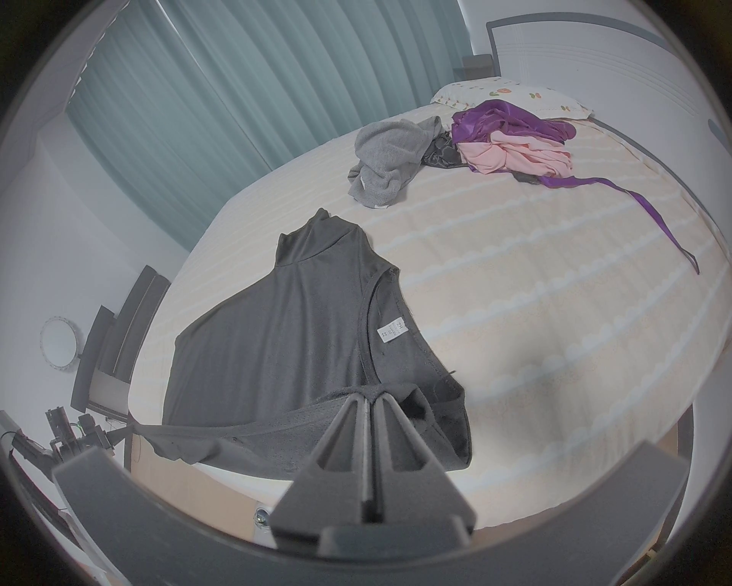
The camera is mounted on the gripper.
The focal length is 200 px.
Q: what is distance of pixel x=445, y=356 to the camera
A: Maybe 19.0 cm.
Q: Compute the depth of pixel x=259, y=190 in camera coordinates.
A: Roughly 90.1 cm from the viewpoint.
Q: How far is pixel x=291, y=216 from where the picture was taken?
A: The depth is 50.9 cm.
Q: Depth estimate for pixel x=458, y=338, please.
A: Its depth is about 19.4 cm.
